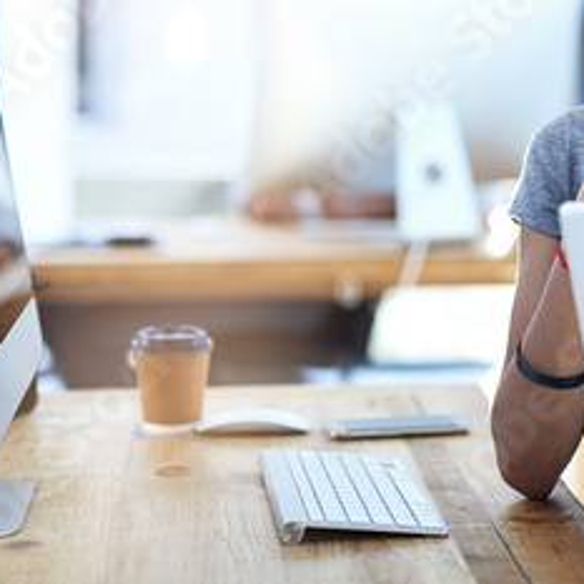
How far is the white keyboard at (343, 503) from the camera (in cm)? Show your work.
Edges: (268, 500), (426, 492)
Actual size ≈ 14.1 cm
Size in pixels = √((426 - 268)² + (500 - 492)²) = 158 px
Focal length ≈ 1340 px
Distance from the camera = focal length × actual size / size in pixels = 1340 × 14.1 / 158 = 119.6 cm
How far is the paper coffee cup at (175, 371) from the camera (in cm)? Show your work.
Edges: (171, 325), (171, 430)
Actual size ≈ 11.6 cm
Size in pixels = 430 - 325 = 105 px
Distance from the camera = focal length × actual size / size in pixels = 1340 × 11.6 / 105 = 148.0 cm
